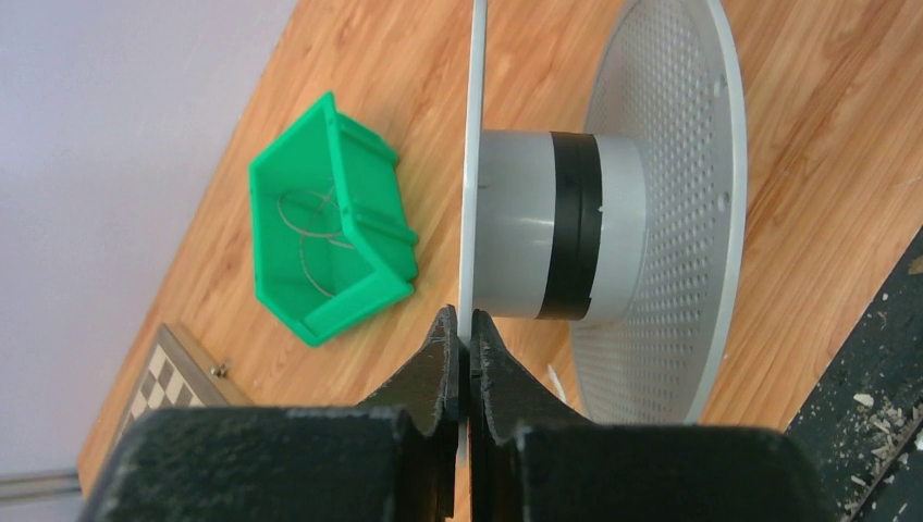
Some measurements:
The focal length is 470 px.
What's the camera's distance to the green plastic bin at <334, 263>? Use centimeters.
45.5
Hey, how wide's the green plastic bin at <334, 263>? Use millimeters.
158
